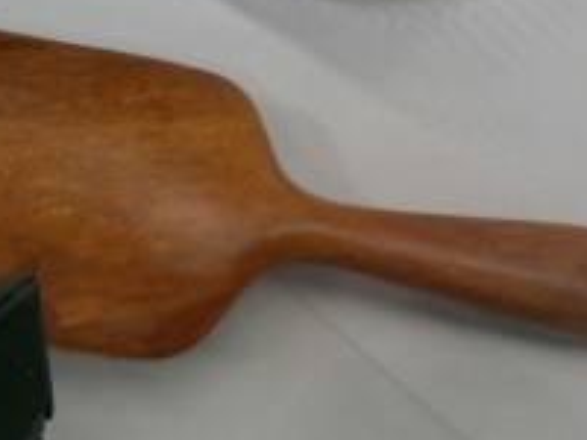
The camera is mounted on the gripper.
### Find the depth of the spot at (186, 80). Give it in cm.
about 17.5 cm

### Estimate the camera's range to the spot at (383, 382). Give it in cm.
about 17.3 cm

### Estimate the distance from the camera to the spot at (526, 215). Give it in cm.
about 18.9 cm

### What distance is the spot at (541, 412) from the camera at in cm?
about 16.6 cm

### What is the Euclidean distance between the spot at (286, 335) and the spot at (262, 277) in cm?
about 1.9 cm

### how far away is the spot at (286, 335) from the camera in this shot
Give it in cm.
about 18.1 cm

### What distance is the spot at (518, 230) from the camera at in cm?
about 16.8 cm

